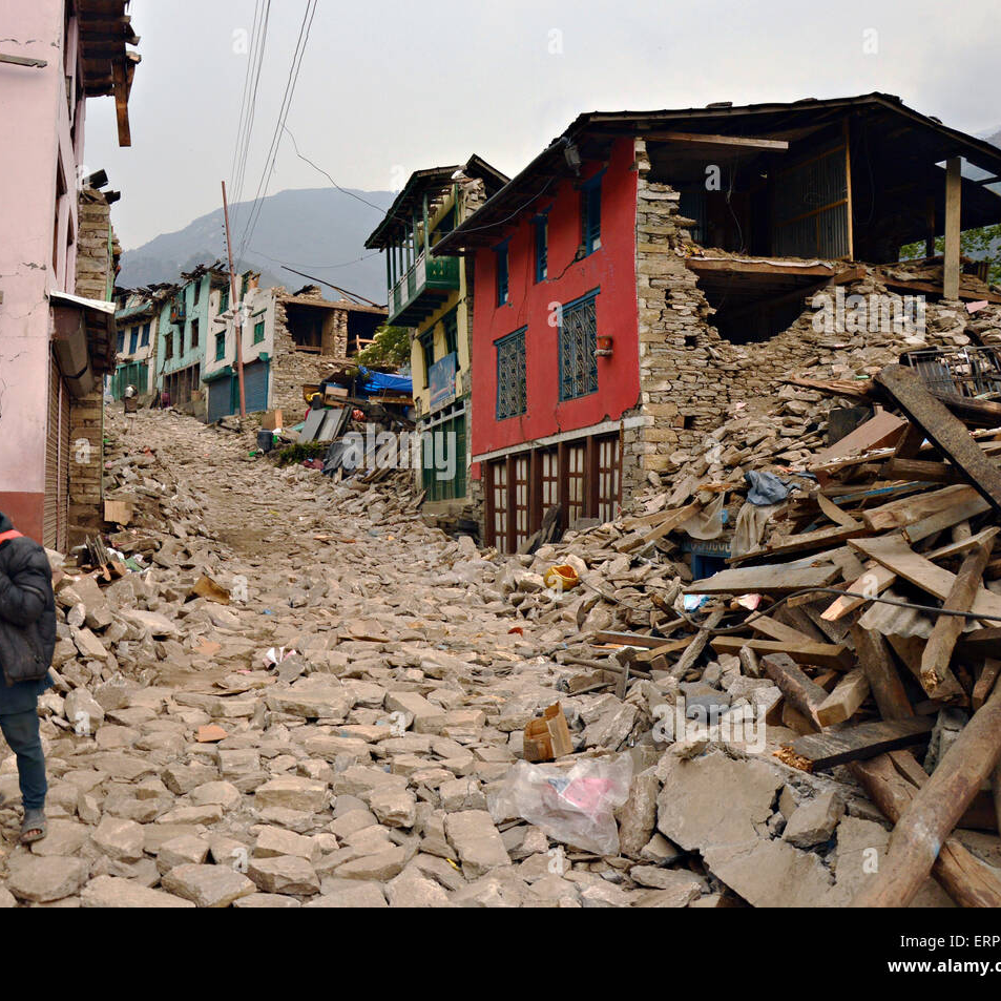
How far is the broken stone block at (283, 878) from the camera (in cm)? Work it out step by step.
Opposite edges: (246, 871), (319, 879)
Real span ~ 37.5 cm
Apparent span = sqrt((319 - 246)**2 + (879 - 871)**2) = 73 px
Focal length ~ 800 px
Depth = focal length * real span / apparent span = 800 * 37.5 / 73 = 411.0 cm
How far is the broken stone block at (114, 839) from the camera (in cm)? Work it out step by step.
Opposite edges: (91, 836), (145, 836)
Real span ~ 30.1 cm
Apparent span = 145 - 91 = 54 px
Depth = focal length * real span / apparent span = 800 * 30.1 / 54 = 445.9 cm
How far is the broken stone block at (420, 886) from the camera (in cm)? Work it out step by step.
Opposite edges: (384, 890), (446, 890)
Real span ~ 31.3 cm
Apparent span = 446 - 384 = 62 px
Depth = focal length * real span / apparent span = 800 * 31.3 / 62 = 403.9 cm
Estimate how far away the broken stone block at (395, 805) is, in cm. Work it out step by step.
Opposite edges: (369, 804), (416, 804)
Real span ~ 29.5 cm
Apparent span = 416 - 369 = 47 px
Depth = focal length * real span / apparent span = 800 * 29.5 / 47 = 502.1 cm
